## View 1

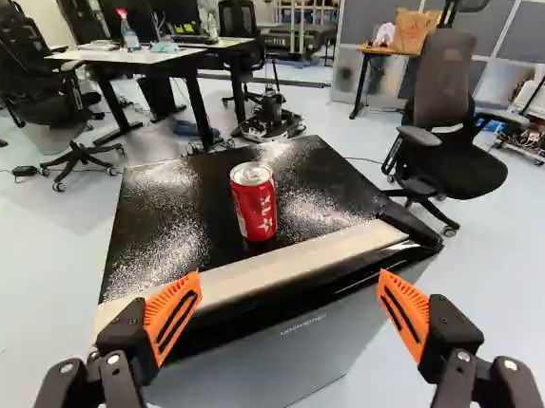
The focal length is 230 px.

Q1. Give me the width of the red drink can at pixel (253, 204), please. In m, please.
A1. 0.055 metres

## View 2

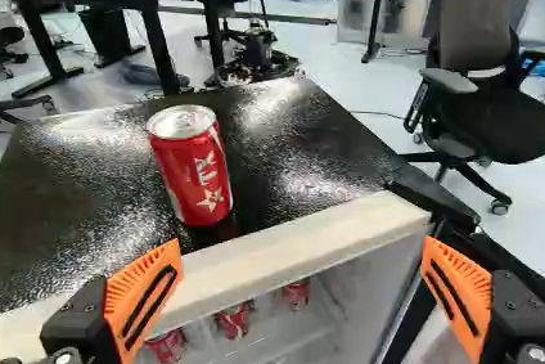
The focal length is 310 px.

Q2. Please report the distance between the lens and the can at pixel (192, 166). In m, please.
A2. 0.251 metres

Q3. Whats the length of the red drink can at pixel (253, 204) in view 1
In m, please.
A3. 0.113 metres

